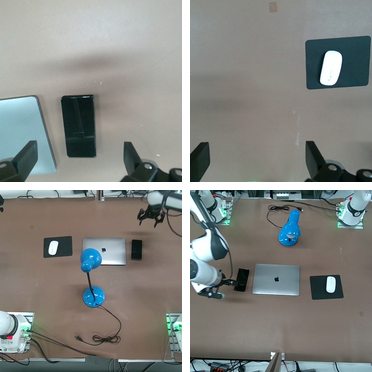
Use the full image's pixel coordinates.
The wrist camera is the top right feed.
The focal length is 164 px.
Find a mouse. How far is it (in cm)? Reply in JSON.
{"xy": [330, 67], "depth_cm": 51.4}
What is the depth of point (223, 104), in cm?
57.0
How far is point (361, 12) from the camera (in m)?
0.498
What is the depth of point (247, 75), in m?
0.547
